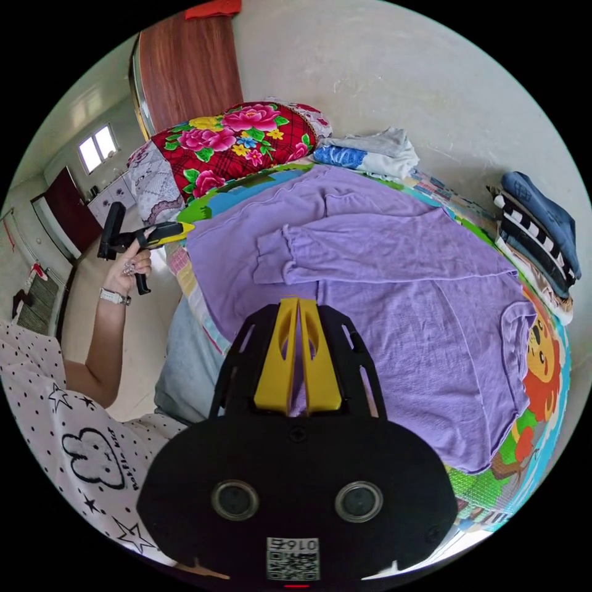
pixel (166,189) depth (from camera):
48.3 cm
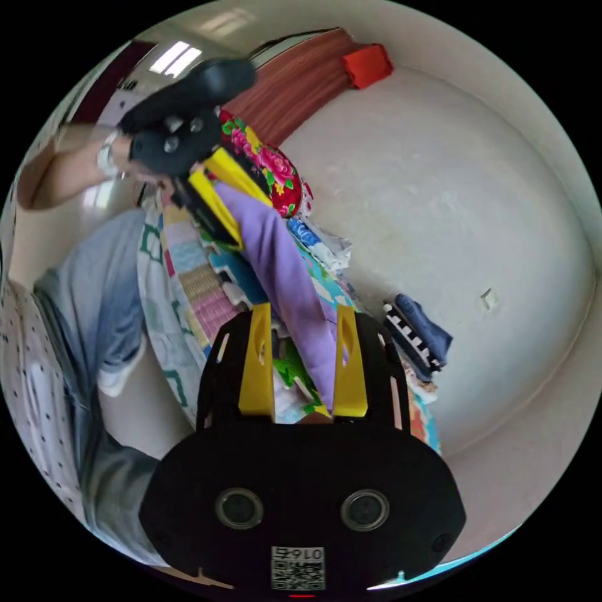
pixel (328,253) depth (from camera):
108.5 cm
